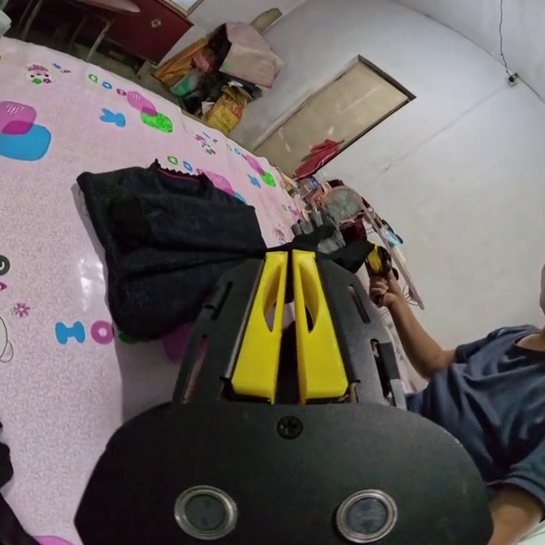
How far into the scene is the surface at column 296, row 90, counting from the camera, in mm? 2188 millimetres
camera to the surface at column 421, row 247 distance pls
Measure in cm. 161.1 centimetres
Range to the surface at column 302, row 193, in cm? 160.1 centimetres
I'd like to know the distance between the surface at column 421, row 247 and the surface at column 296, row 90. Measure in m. 2.290 metres
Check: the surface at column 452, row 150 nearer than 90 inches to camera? yes
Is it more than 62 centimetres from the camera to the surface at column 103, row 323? no
